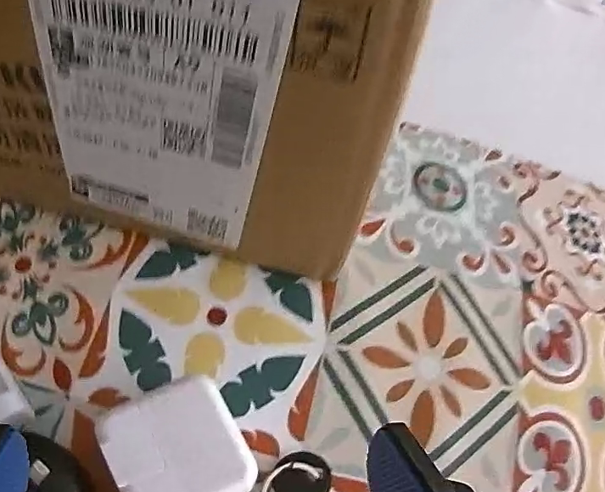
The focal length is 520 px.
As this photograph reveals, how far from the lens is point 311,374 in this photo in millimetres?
205

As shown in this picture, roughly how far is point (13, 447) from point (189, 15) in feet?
0.368

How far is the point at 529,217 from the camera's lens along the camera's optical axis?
26.9cm

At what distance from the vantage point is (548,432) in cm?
20.4

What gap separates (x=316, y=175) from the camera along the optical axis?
0.550ft

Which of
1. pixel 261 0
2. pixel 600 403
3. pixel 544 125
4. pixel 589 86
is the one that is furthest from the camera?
pixel 589 86

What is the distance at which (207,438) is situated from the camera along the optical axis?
6.21 inches

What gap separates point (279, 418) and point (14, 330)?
0.387 ft

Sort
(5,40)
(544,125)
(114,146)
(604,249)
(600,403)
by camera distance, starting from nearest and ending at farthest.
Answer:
(5,40)
(114,146)
(600,403)
(604,249)
(544,125)

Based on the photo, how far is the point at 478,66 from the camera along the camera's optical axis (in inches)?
13.40

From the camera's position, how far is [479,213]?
264 millimetres

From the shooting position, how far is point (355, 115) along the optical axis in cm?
14.2

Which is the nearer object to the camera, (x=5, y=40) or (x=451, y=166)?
(x=5, y=40)

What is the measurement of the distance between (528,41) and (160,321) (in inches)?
14.10

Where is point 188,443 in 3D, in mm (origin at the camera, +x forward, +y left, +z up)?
(156, 35, -63)

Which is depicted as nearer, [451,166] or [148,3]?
[148,3]

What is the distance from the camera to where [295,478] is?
17.4cm

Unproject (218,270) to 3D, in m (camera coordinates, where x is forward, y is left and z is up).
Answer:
(0.225, 0.036, -0.011)

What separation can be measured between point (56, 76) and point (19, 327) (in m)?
0.111

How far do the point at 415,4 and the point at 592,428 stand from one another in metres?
0.200

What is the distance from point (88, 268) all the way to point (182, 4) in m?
0.137

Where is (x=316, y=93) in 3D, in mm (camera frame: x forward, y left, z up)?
(138, -5, 41)

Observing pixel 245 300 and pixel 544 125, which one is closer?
pixel 245 300
